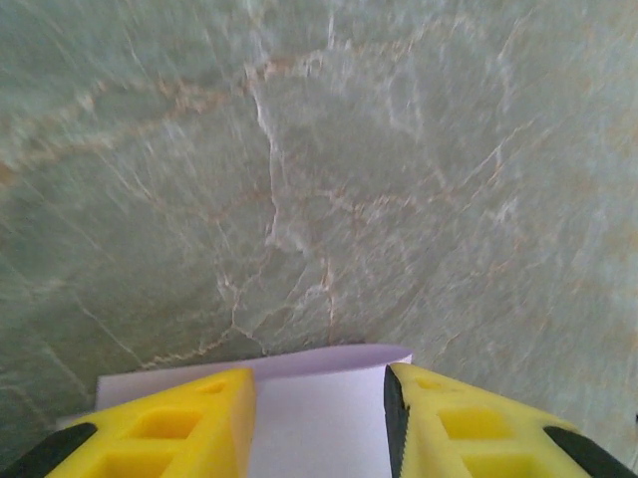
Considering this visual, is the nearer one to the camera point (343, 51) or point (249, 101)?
point (249, 101)

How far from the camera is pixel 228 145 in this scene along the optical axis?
95 mm

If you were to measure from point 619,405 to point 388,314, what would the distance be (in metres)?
0.419

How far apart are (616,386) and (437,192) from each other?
1.267 ft

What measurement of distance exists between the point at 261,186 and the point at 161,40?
1.54 inches

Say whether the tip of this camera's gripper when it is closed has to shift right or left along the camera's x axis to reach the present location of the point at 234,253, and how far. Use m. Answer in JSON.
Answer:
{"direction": "left", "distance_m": 0.021}

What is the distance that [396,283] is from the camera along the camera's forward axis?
14.1 centimetres

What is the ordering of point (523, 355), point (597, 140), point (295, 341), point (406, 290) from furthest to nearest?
point (597, 140), point (523, 355), point (406, 290), point (295, 341)

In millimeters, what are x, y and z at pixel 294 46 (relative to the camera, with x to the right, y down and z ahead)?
(-5, -53, 106)

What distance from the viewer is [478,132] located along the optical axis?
6.94 inches

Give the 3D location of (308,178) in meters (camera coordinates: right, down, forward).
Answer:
(-0.002, -0.017, 0.112)

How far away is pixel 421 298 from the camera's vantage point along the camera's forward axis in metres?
0.152

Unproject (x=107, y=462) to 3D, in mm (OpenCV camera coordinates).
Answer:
(-32, 35, 60)

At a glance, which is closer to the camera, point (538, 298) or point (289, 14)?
point (289, 14)

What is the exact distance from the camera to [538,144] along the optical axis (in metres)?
0.225

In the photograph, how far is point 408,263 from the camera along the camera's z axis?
5.72 inches

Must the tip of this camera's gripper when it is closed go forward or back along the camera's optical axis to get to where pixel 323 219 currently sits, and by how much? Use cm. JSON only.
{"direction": "forward", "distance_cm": 2.2}

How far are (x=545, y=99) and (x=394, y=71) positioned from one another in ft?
0.480

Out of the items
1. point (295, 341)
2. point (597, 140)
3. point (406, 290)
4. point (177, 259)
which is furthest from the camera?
point (597, 140)

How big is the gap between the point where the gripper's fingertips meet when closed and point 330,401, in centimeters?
3.1

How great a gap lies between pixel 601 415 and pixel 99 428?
437 millimetres

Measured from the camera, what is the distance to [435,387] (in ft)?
0.253

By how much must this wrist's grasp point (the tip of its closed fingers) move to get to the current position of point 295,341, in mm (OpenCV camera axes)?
(-6, -6, 18)

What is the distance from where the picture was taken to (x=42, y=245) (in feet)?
0.232

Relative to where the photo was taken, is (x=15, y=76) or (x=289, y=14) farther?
(x=289, y=14)

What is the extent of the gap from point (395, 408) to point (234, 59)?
8.8 cm

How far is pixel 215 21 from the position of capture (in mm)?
91
